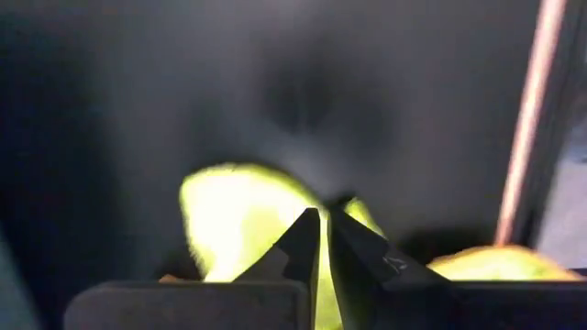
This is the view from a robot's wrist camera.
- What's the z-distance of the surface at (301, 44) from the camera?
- 4.9 in
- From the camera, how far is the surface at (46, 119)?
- 5.0 in
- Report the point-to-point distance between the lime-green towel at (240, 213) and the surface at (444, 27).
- 4.8 in
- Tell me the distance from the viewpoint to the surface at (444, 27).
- 4.9 in
